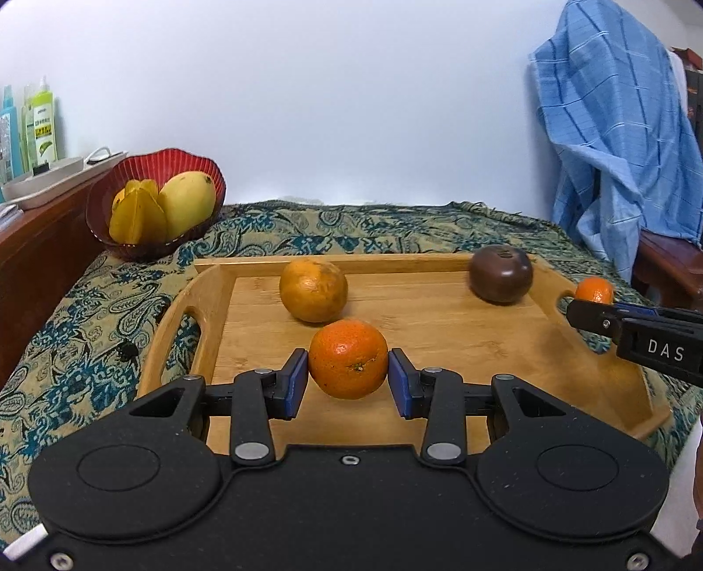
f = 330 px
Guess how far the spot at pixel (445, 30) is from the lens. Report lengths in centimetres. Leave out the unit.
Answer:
50.9
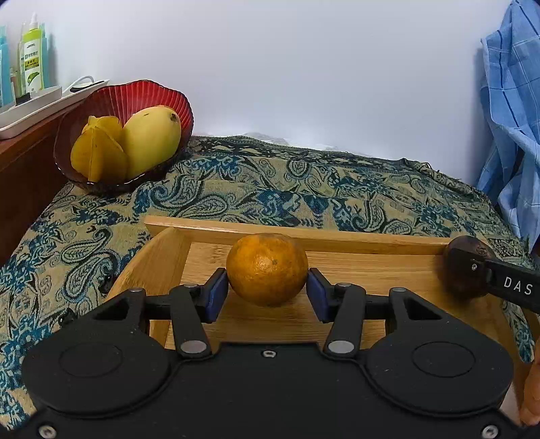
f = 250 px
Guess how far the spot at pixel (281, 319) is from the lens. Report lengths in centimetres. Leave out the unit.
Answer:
16.4
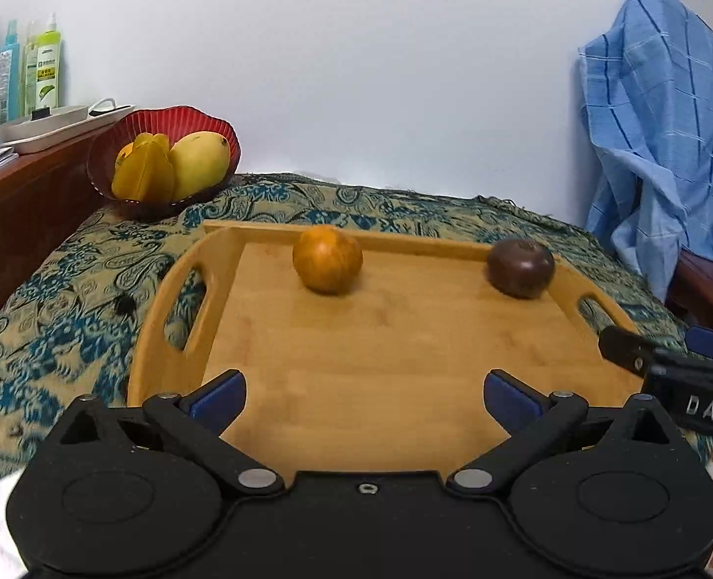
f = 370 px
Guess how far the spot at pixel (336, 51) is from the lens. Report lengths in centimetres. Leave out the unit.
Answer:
55.1
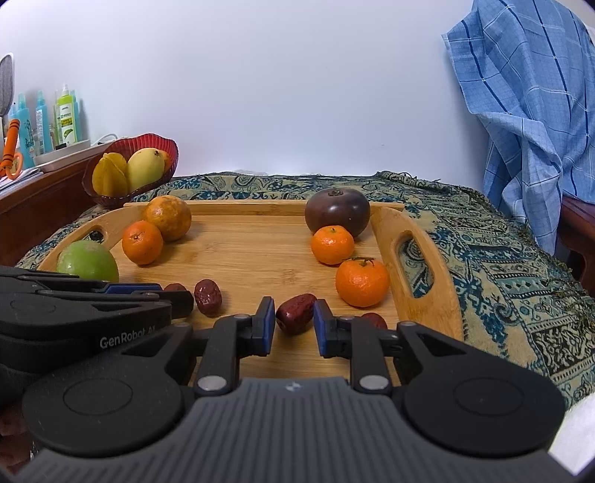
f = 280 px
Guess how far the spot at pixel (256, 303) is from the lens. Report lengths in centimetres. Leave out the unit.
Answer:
20.2
